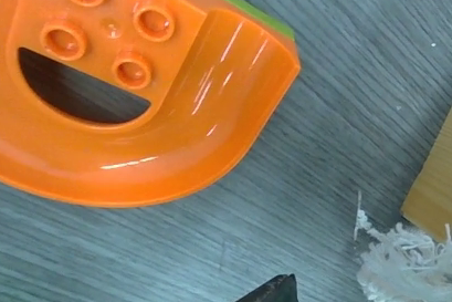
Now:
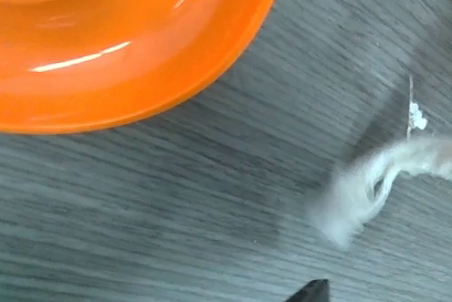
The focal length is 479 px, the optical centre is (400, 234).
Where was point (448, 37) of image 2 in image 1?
[391, 167]
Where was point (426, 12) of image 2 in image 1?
[373, 148]
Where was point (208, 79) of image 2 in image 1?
[206, 183]
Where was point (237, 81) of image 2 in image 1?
[229, 184]
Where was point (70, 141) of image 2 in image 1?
[107, 211]
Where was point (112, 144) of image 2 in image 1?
[134, 216]
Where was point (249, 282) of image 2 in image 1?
out of view
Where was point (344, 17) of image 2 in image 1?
[311, 148]
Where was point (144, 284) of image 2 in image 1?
out of view
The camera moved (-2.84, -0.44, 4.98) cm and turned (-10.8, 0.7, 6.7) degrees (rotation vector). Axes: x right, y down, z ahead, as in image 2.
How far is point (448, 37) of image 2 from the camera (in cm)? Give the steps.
In image 1: (391, 167)
Lens distortion: small
Corrected for the turn = (391, 167) rotated by (10.8, -0.7, -6.7) degrees = (371, 73)
Disparity in x = 371 - 448 = -77 px
Pixels from centre = 371 - 400 = -29 px
Depth = (focal length * move right - pixels from centre * move ahead) / disparity = (479 * (-2.84) - (-29) * 4.98) / (-77) = (-1360.36 - (-144.42)) / (-77) = -1215.94 / (-77) = 15.8 cm
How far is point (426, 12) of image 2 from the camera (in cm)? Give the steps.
In image 1: (373, 148)
Lens distortion: small
Corrected for the turn = (373, 148) rotated by (10.8, -0.7, -6.7) degrees = (350, 55)
Disparity in x = 350 - 426 = -76 px
Pixels from centre = 350 - 400 = -50 px
Depth = (focal length * move right - pixels from centre * move ahead) / disparity = (479 * (-2.84) - (-50) * 4.98) / (-76) = (-1360.36 - (-249)) / (-76) = -1111.36 / (-76) = 14.6 cm
